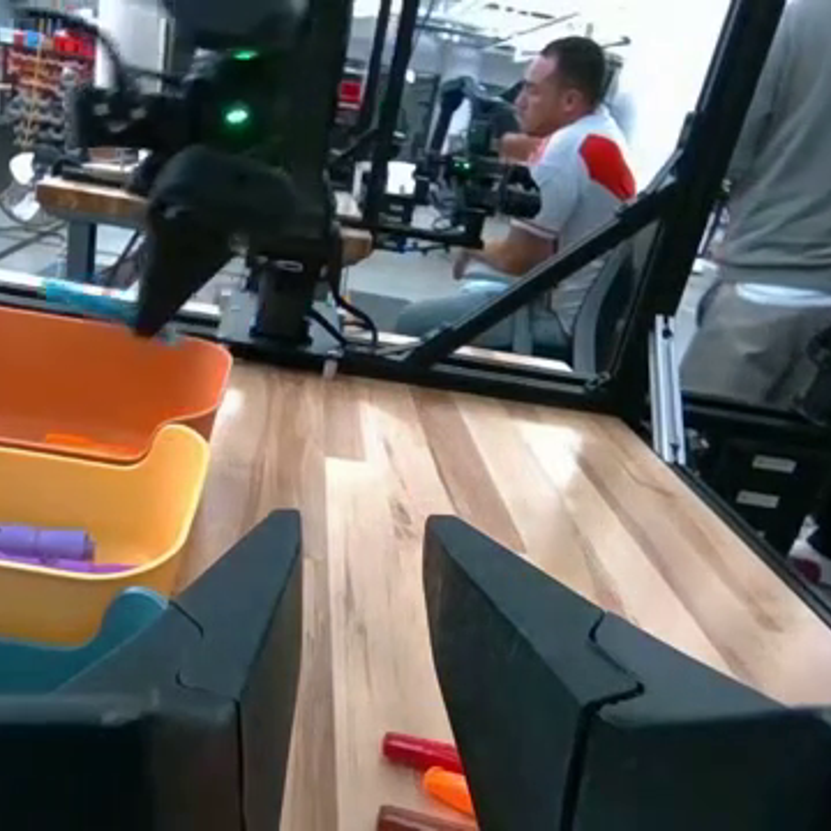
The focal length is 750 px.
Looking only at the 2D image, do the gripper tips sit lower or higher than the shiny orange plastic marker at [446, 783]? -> higher
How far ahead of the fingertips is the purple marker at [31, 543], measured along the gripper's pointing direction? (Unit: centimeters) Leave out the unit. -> 23
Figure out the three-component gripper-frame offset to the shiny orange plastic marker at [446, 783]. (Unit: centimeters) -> right 4, then down 19, then forward 14
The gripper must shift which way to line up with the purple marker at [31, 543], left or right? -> left
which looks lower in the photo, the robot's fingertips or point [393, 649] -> point [393, 649]
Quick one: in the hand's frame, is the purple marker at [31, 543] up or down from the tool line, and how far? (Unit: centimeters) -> down 13
